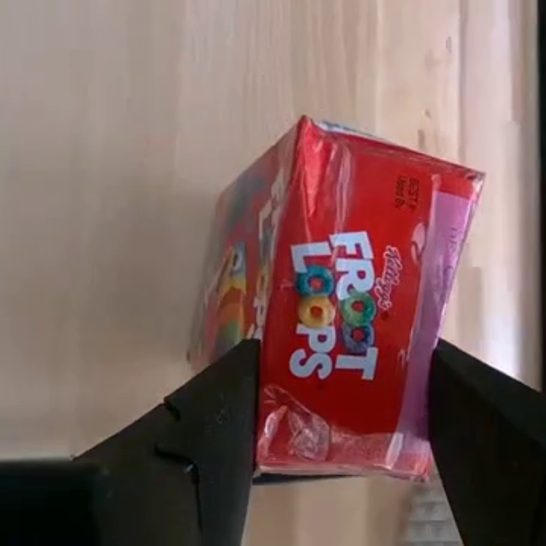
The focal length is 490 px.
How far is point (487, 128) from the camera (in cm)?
45.7
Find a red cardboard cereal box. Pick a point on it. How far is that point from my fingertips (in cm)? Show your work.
Where the fingertips would meet: at (344, 357), depth ≈ 10.9 cm
Red cardboard cereal box: at (343, 214), depth ≈ 9.5 cm
Ahead = object depth − fingertip depth = 9.5 − 10.9 = -1.4 cm
Right of the fingertips ≈ -0.2 cm
Down from the fingertips ≈ -3.0 cm
Distance = √(ahead² + right² + down²) = √((-1.4)² + (-0.2)² + (-3.0)²) = 3.3 cm
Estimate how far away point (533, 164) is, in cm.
47.5
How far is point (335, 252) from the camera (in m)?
0.10
